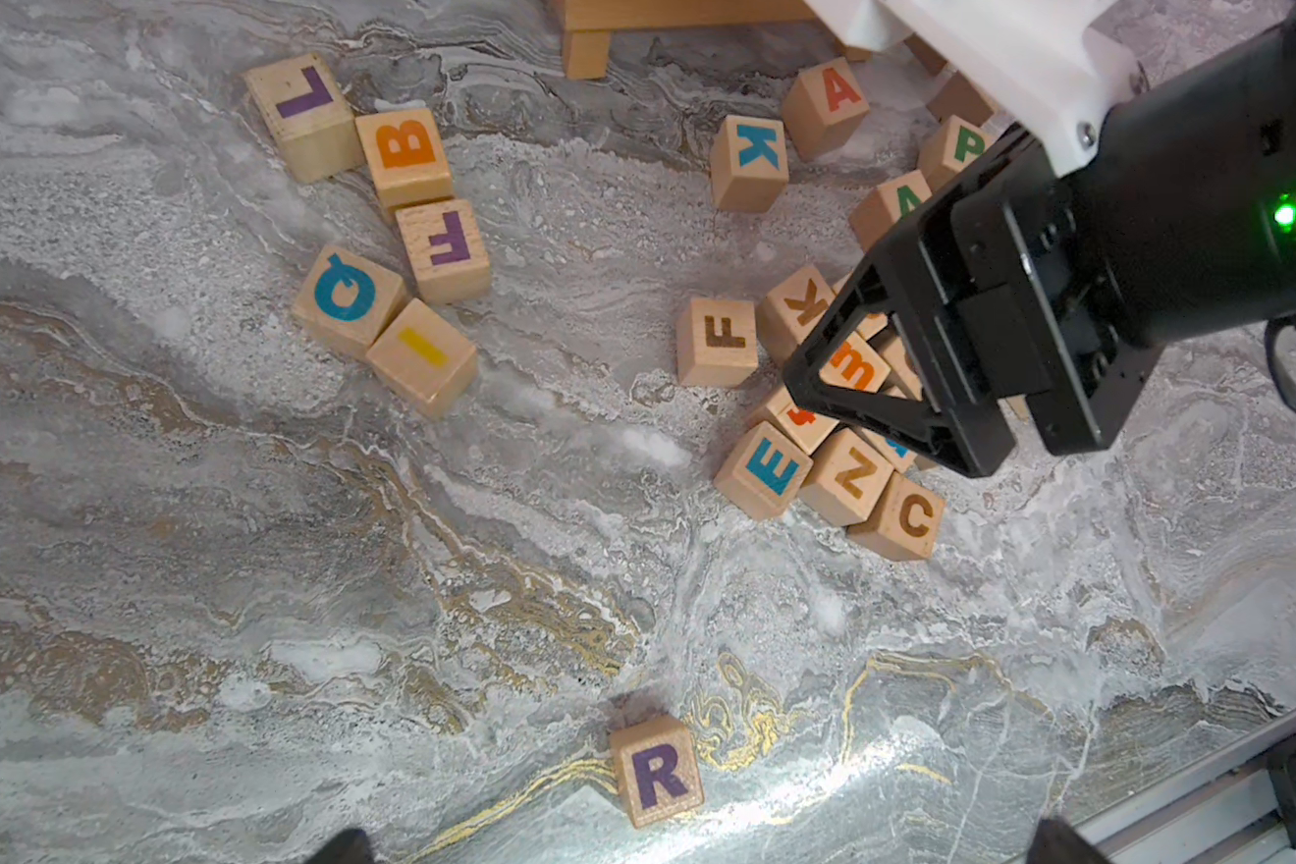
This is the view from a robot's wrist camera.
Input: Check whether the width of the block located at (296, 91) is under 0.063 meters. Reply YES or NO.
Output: YES.
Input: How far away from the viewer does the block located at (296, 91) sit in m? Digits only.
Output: 0.256
